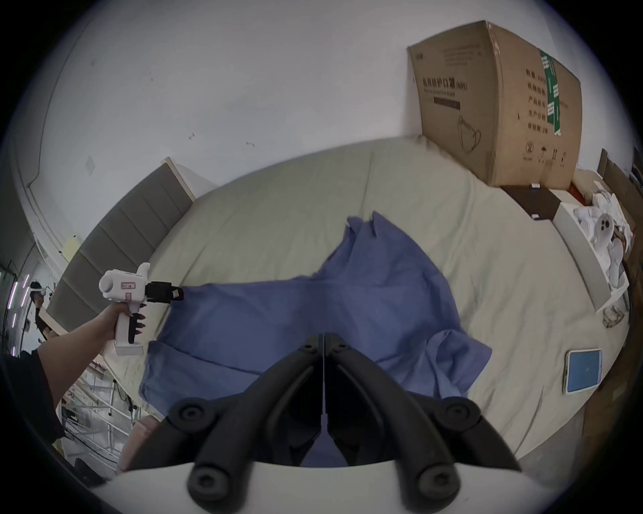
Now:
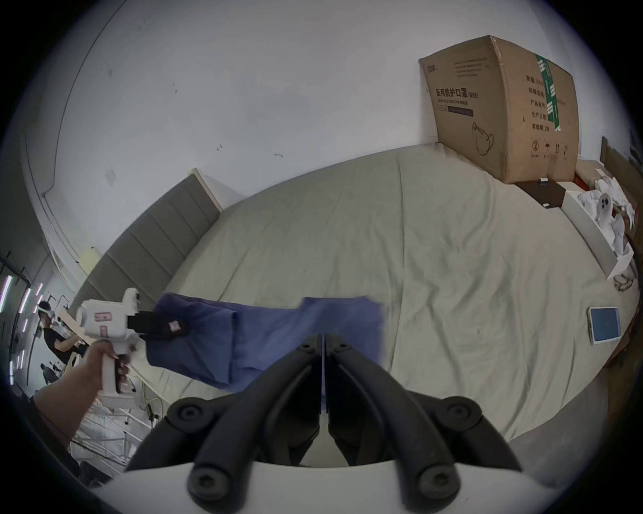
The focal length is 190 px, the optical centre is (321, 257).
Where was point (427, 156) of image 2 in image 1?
[406, 150]
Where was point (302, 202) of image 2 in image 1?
[265, 195]
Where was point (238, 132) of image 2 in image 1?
[211, 119]
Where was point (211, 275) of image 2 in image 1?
[172, 272]
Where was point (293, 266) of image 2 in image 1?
[239, 269]
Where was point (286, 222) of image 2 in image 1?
[245, 217]
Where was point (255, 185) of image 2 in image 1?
[227, 174]
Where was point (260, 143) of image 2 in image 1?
[232, 130]
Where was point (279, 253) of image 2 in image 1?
[230, 253]
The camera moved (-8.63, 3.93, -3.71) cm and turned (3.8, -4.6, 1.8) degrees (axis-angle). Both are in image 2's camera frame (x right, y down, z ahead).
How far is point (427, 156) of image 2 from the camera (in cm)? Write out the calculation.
In image 1: (406, 150)
Lens distortion: too large to triangulate
Estimated depth ≈ 69.1 cm
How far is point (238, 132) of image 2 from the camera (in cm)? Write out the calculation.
In image 1: (211, 119)
Lens distortion: too large to triangulate
Estimated depth ≈ 89.6 cm
